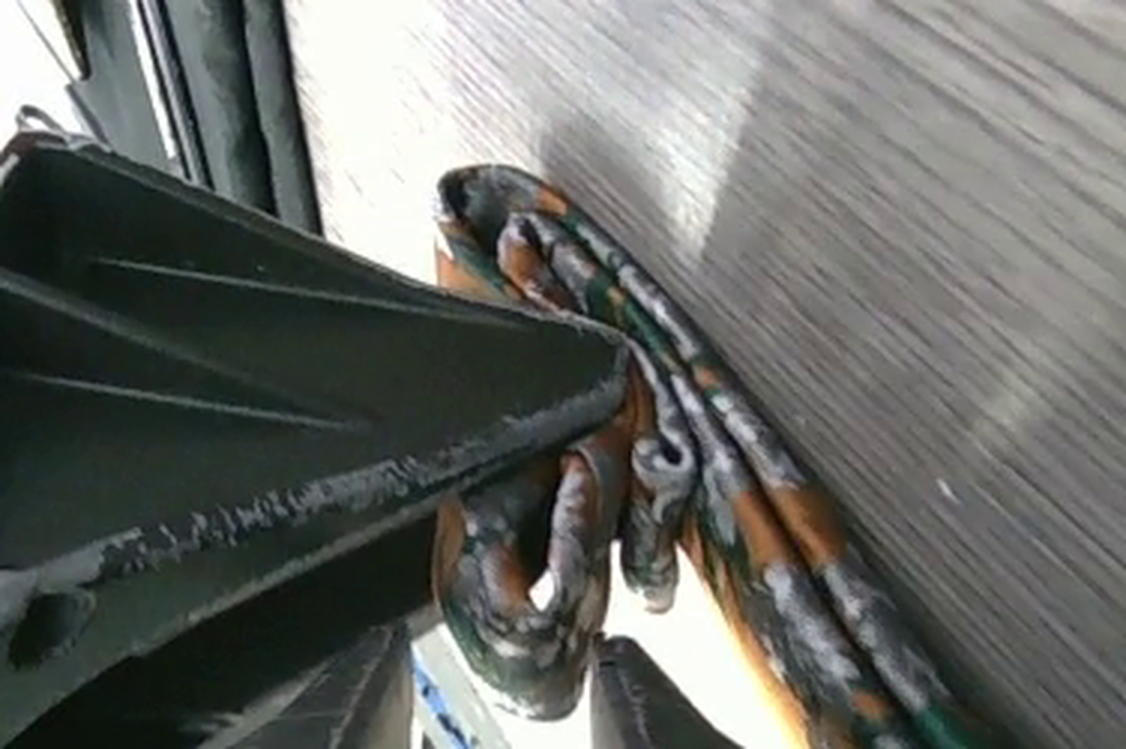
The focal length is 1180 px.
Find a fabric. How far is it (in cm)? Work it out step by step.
Position in the image: (687, 471)
Opposite edges: (500, 703), (802, 463)
Span in the image = sqrt((802 - 500)^2 + (703 - 463)^2) = 386 px
Real span: about 4.8 cm
Distance from the camera = focal length * real span / span in the image = 1180 * 4.8 / 386 = 14.7 cm
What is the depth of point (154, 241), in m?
0.15
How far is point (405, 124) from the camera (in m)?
0.21
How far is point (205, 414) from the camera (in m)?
0.14
